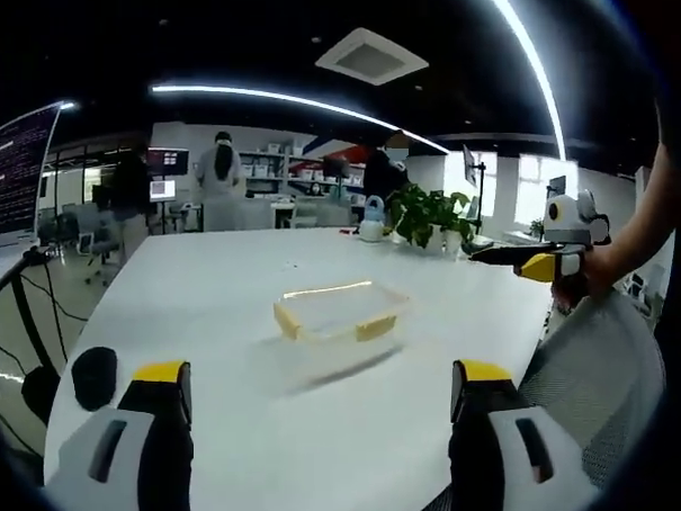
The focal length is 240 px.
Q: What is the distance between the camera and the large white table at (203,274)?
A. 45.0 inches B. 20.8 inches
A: B
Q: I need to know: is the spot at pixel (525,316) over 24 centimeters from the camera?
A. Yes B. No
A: A
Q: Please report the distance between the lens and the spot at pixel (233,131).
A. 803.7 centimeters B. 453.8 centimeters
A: B
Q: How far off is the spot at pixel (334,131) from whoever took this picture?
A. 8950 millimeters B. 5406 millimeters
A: B
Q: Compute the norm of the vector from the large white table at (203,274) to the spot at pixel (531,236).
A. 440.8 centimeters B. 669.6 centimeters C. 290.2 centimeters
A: A
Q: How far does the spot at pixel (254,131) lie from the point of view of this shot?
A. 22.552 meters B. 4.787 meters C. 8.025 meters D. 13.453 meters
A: B
